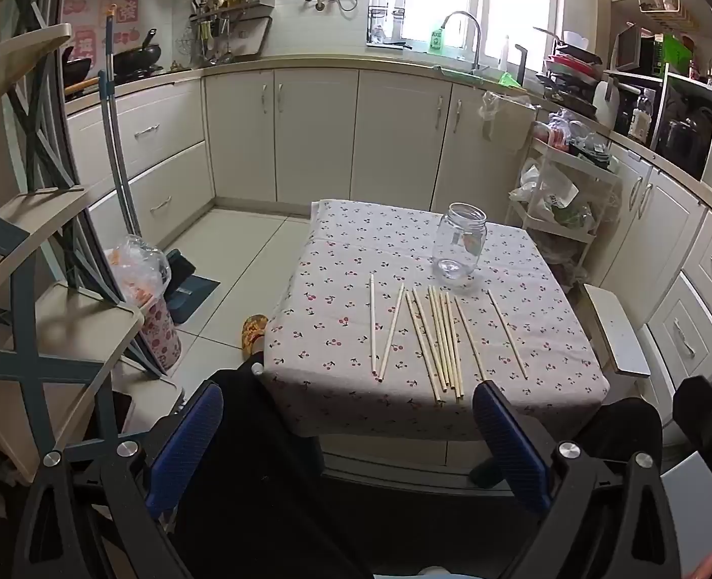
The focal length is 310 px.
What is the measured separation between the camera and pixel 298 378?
351 millimetres

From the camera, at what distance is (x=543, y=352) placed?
1.341 feet

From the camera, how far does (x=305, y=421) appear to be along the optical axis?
377 mm

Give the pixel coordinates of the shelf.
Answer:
(19, 250)

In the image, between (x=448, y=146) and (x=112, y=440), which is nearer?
(x=112, y=440)

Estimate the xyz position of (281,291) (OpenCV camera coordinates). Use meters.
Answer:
(-0.273, 0.005, 1.121)

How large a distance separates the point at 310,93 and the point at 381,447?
51.62 inches

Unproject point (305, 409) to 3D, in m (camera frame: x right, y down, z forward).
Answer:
(-0.062, 0.149, 0.366)

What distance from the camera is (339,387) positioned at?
0.349 m

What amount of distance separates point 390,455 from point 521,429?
2.318ft

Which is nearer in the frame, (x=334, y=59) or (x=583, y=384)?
(x=583, y=384)

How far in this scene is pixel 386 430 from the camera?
1.233 feet

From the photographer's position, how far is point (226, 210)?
1542 mm

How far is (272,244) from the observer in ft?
4.394

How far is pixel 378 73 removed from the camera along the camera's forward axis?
1023mm

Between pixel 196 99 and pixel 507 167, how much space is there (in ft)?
4.677

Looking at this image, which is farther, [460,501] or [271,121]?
[271,121]

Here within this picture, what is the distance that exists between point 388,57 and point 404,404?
1762 mm
